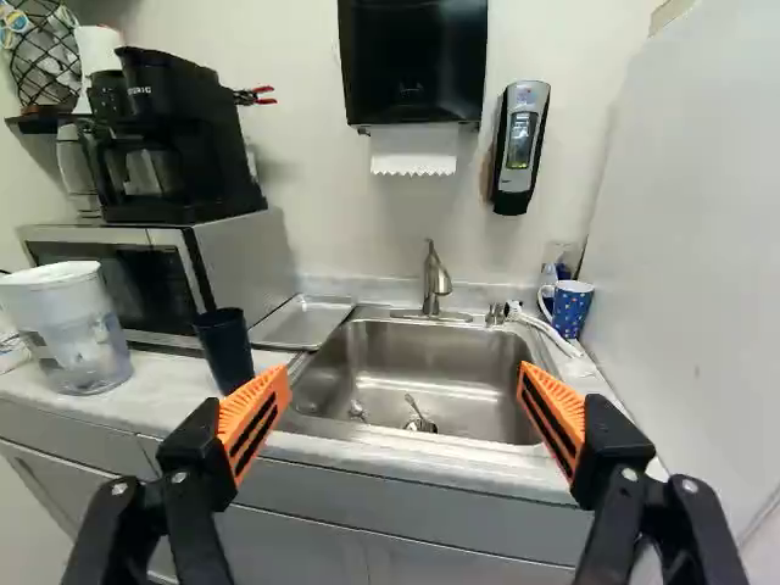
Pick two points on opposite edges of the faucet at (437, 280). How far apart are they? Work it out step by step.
Real size: about 18.3 cm
Endpoints: (436, 316), (438, 255)
Size in pixels = sqrt((438 - 436)^2 + (316 - 255)^2) = 61 px
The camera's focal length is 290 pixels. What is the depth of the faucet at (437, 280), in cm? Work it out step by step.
Distance from the camera = focal length * real size / size in pixels = 290 * 18.3 / 61 = 87.0 cm
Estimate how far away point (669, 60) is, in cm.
48.0
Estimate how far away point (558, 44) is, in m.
0.663
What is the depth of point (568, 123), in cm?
72.7
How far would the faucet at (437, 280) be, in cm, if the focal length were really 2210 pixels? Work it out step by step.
Distance from the camera = focal length * real size / size in pixels = 2210 * 18.3 / 61 = 663.0 cm
